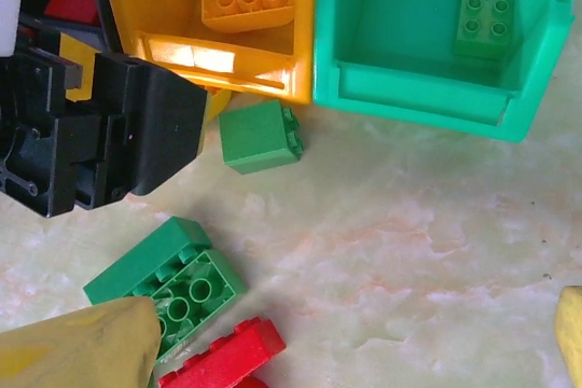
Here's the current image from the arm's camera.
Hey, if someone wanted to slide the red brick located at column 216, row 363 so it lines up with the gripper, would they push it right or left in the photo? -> right
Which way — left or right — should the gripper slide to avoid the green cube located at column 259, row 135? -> right
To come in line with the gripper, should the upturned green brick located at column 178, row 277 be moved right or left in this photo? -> right
